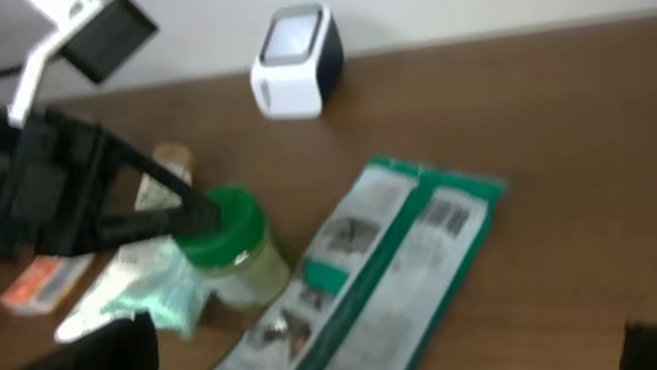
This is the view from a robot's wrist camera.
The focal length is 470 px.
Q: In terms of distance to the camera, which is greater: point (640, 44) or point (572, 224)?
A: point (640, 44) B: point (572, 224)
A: A
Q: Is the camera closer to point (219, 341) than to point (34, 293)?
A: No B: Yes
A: B
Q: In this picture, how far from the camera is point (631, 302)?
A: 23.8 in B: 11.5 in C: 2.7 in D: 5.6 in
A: B
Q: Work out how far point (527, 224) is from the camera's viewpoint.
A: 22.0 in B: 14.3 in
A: B
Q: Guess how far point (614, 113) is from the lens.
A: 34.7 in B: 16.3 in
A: B
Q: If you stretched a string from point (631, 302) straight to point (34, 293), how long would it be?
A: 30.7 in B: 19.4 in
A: B
